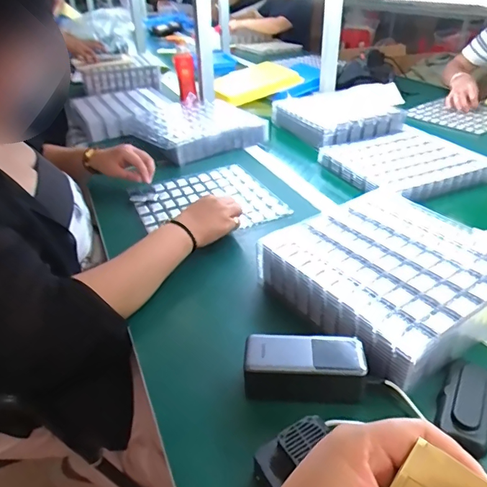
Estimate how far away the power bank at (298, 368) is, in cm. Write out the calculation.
Endpoints: (243, 367), (367, 370)
True size ≈ 13.9 cm
Apparent size = √((367 − 243)² + (370 − 367)²) = 124 px
Focal length ≈ 430 px
Distance = focal length × true size / apparent size = 430 × 13.9 / 124 = 48.2 cm
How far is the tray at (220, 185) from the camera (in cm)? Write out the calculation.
Endpoints: (128, 191), (292, 212)
True size ≈ 33.8 cm
Apparent size = √((292 − 128)² + (212 − 191)²) = 165 px
Distance = focal length × true size / apparent size = 430 × 33.8 / 165 = 88.1 cm
